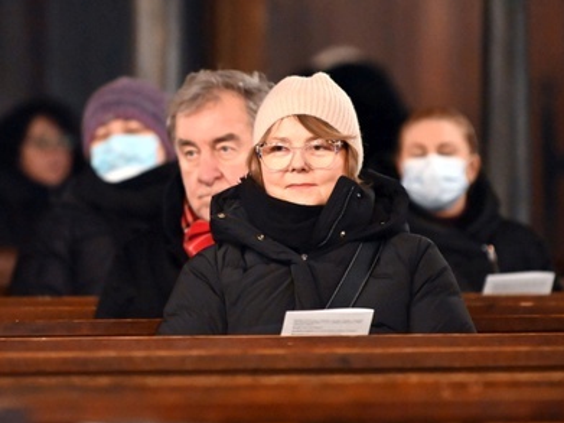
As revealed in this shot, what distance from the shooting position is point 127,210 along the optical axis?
1529cm

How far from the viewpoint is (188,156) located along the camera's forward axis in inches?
499

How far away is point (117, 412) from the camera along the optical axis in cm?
649

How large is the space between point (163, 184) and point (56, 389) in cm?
780

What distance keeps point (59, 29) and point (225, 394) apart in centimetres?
1703

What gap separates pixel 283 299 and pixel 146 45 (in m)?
8.51

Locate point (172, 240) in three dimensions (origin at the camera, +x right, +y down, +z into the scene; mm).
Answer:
(-340, 89, 12625)

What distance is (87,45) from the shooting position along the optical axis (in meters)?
23.9

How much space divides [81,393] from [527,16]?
14.7 meters

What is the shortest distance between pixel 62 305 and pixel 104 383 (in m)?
5.60

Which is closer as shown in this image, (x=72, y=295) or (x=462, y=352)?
(x=462, y=352)

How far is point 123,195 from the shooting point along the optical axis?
15.2 metres

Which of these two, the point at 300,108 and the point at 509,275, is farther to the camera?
the point at 509,275

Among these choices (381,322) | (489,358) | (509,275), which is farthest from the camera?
(509,275)

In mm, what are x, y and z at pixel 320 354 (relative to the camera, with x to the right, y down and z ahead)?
(83, 303, 8646)

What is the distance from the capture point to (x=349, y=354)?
343 inches

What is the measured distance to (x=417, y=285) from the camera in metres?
10.7

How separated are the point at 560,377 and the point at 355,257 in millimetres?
2451

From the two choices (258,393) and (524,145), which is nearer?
(258,393)

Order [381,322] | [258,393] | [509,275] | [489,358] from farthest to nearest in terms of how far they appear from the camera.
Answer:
[509,275], [381,322], [489,358], [258,393]

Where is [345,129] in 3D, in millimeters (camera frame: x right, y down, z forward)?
(172, -223, 11067)

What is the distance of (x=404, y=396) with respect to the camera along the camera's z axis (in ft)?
22.9

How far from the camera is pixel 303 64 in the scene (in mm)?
25025
